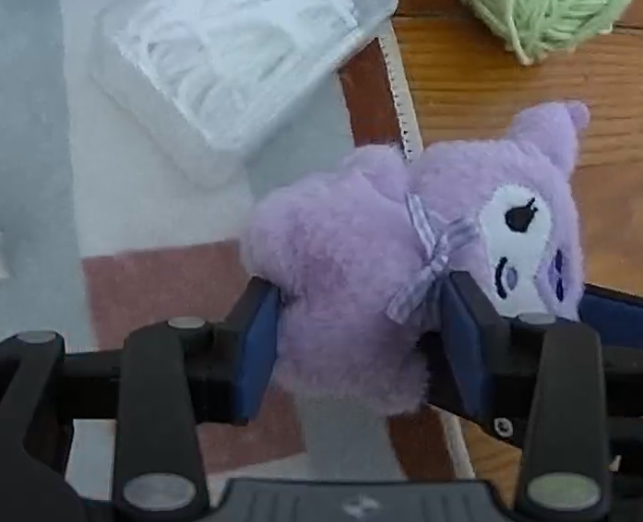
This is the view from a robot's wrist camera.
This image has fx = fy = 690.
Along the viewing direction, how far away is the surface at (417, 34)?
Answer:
approximately 0.257 m
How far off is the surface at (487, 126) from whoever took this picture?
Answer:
approximately 0.261 m
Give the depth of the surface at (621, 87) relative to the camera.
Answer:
approximately 0.296 m
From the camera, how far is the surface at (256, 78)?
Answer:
approximately 0.196 m
